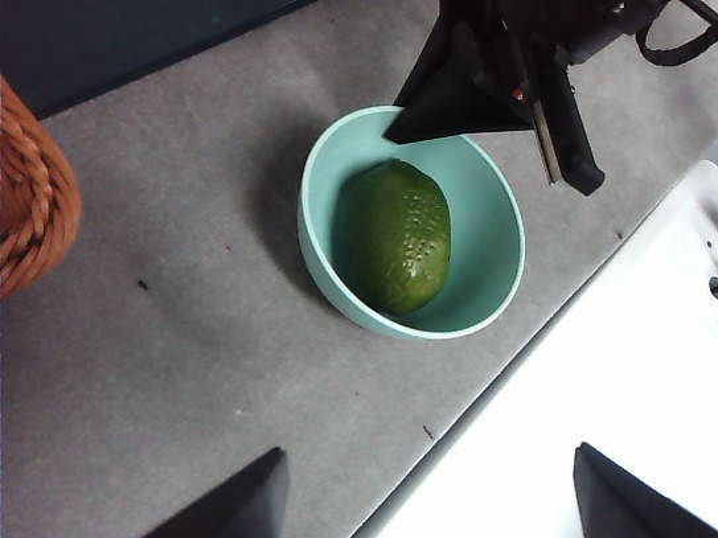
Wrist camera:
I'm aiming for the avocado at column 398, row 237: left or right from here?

It's left for the avocado at column 398, row 237.

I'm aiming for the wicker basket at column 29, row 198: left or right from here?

It's left for the wicker basket at column 29, row 198.

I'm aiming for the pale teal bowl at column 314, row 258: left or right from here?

It's left for the pale teal bowl at column 314, row 258.

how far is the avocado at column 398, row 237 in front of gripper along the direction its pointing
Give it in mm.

Something like 169 mm.

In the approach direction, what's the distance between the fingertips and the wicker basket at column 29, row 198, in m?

The wicker basket at column 29, row 198: 0.10 m.

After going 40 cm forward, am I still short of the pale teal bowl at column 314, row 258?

no

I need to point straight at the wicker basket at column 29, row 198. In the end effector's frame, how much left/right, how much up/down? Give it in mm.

Shift 141 mm left and 37 mm up.

